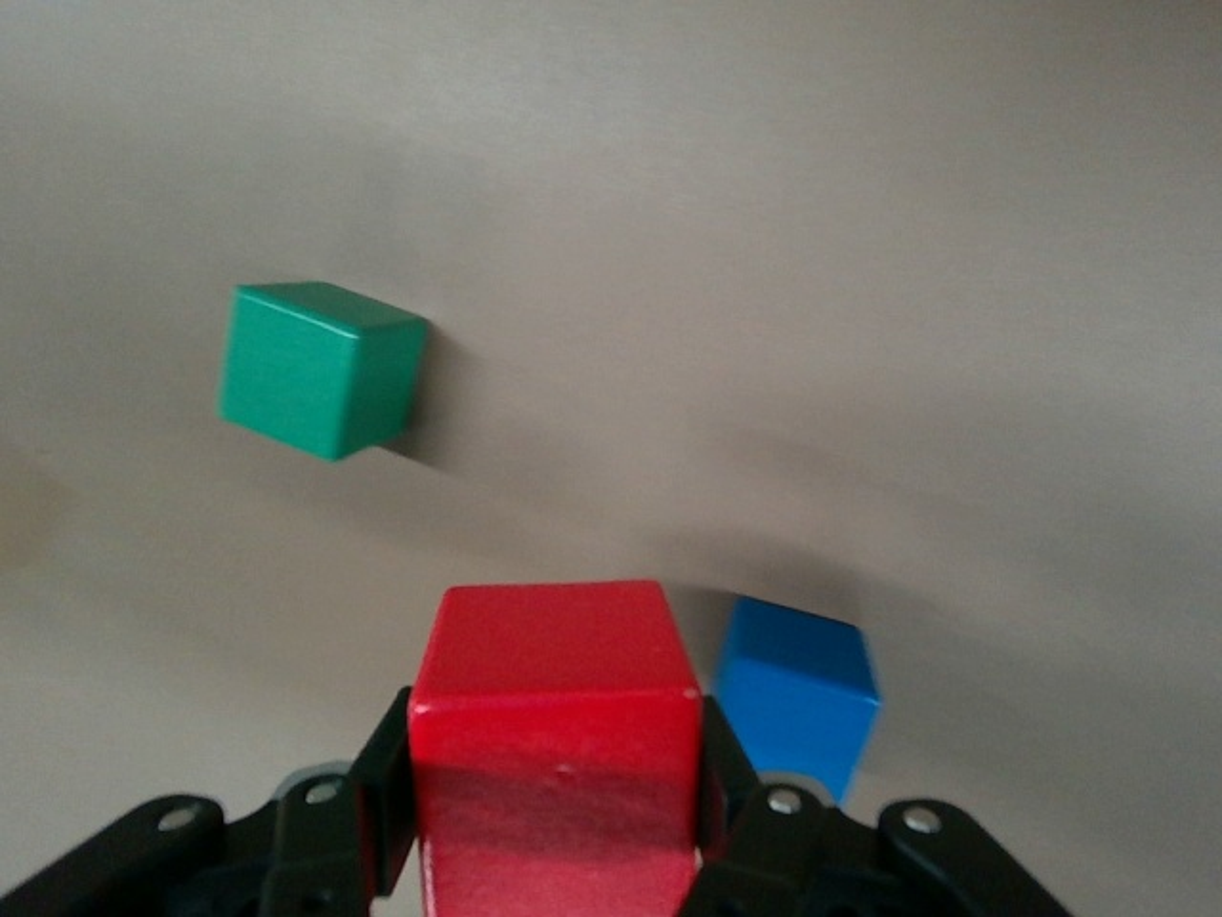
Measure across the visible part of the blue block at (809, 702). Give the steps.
Physical span ≈ 5.3 cm
Edge pixels: (717, 673), (873, 723)
Span in the image = √((873 − 717)² + (723 − 673)²) = 164 px
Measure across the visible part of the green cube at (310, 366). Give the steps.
Physical span ≈ 6.9 cm
Edge pixels: (226, 345), (414, 394)
Span in the image = √((414 − 226)² + (394 − 345)²) = 194 px
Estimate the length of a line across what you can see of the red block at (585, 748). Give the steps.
Physical span ≈ 5.1 cm
Edge pixels: (409, 748), (701, 748)
Span in the image = 701 − 409 = 292 px
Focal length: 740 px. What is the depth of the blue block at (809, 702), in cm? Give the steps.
Depth = focal length × physical span / span in the image = 740 × 5.3 / 164 = 23.9 cm
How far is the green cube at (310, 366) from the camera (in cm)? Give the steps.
Depth = focal length × physical span / span in the image = 740 × 6.9 / 194 = 26.3 cm
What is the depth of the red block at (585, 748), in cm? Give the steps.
Depth = focal length × physical span / span in the image = 740 × 5.1 / 292 = 12.9 cm
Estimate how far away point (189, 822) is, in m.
0.106
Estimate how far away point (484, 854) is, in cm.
13.0
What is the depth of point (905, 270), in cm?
24.7
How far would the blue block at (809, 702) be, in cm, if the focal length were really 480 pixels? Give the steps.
Depth = focal length × physical span / span in the image = 480 × 5.3 / 164 = 15.5 cm
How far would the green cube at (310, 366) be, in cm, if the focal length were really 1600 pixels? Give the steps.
Depth = focal length × physical span / span in the image = 1600 × 6.9 / 194 = 56.9 cm
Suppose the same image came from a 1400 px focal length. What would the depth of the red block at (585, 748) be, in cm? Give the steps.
Depth = focal length × physical span / span in the image = 1400 × 5.1 / 292 = 24.5 cm
